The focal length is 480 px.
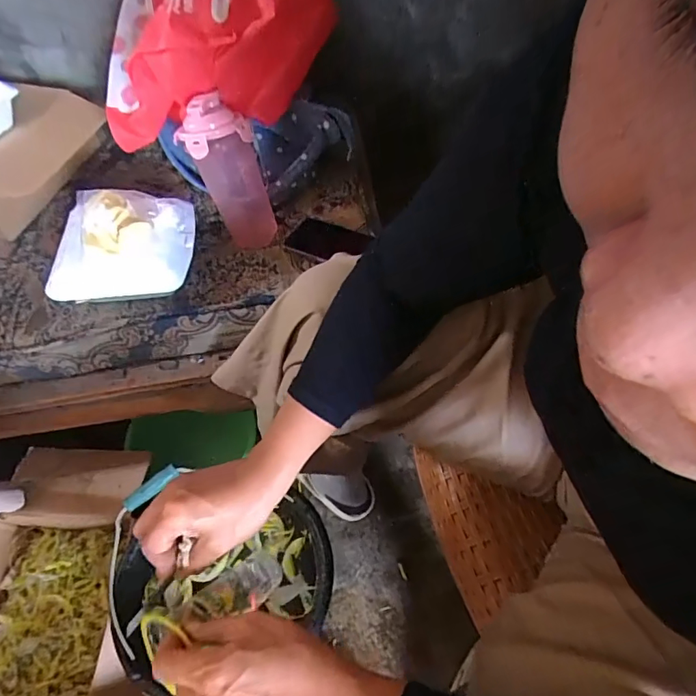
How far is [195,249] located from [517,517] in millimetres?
560

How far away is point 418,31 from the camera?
88.6cm

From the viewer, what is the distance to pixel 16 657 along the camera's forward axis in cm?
70.2

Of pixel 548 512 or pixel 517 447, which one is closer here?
pixel 517 447

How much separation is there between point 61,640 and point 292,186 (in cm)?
76.9

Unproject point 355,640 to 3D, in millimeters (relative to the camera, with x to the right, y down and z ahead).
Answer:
(11, 462, 749)

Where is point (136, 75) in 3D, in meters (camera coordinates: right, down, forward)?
(-0.256, -0.330, 0.575)

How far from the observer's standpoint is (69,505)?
2.452 feet

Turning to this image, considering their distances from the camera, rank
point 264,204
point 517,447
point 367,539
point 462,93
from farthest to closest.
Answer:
point 462,93 > point 367,539 > point 264,204 > point 517,447

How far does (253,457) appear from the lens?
399 millimetres

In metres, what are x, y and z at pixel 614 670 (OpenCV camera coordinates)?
(0.197, 0.239, 0.352)

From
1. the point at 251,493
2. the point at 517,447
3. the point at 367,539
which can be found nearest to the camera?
the point at 251,493

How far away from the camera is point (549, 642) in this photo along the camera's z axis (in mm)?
388

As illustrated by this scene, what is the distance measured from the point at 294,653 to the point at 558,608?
0.759ft

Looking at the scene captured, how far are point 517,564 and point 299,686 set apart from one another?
28.5 cm

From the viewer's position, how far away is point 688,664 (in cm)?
33.8

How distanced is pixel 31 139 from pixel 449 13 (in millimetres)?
763

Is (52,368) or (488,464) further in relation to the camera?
(52,368)

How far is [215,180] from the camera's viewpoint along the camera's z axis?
2.277ft

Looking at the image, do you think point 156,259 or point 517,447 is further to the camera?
point 156,259

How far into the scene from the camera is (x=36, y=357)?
0.65m

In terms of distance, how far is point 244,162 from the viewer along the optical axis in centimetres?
68.3

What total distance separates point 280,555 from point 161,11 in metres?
0.70
